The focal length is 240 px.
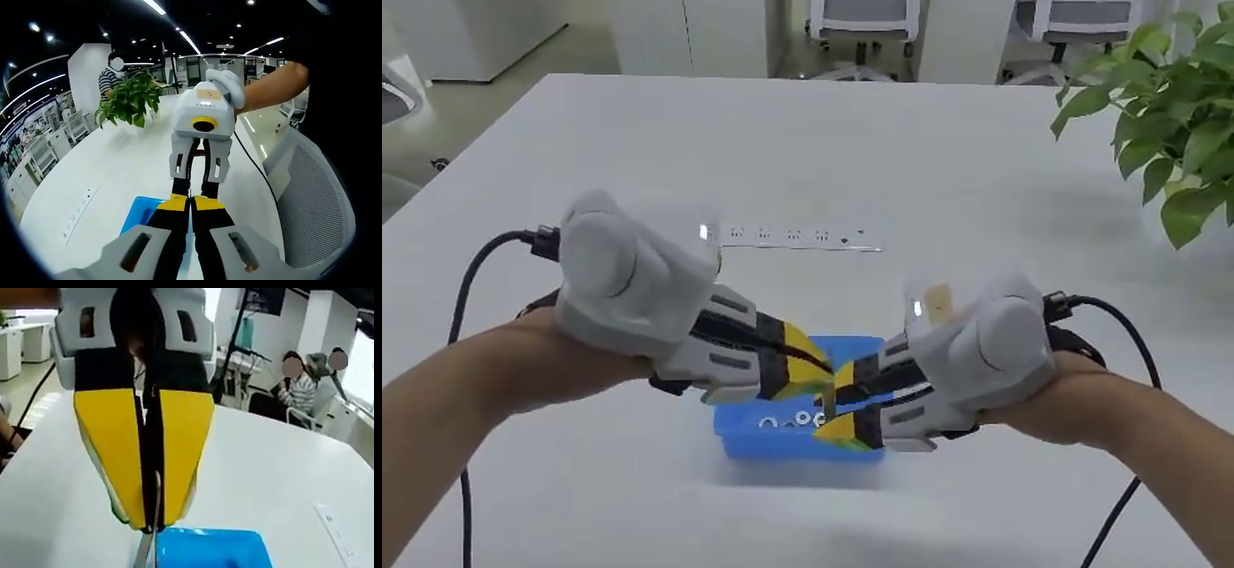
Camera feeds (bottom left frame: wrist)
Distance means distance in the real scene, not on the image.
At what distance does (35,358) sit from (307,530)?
4.227 meters

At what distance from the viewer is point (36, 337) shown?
314.5 cm

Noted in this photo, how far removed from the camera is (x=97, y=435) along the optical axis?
71mm

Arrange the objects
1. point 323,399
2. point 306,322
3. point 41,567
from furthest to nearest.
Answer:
point 306,322
point 323,399
point 41,567

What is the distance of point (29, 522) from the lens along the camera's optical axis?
22.4 centimetres

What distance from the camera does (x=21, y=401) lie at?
2.063 meters

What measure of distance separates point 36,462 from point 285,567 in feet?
1.343

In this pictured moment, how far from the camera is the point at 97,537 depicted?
24.1 centimetres

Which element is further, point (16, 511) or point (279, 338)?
point (279, 338)

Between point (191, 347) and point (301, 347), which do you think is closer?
point (191, 347)

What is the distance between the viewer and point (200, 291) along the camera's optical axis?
0.128 m

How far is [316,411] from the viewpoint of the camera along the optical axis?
210.8 cm

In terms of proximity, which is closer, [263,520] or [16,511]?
[16,511]

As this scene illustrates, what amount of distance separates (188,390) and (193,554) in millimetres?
216

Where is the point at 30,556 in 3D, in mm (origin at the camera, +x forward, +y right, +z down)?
(186, -163, 133)

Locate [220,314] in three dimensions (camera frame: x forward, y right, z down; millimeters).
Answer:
(3911, 667, -2036)

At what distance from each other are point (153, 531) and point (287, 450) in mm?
632

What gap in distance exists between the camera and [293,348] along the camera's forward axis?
4.136 meters

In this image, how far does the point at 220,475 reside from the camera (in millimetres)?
425

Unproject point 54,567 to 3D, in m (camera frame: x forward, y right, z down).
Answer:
(0.186, -0.133, 0.141)

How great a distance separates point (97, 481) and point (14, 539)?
0.152m

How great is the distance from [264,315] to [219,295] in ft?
2.904

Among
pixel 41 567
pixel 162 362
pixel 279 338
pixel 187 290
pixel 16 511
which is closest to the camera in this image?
pixel 162 362
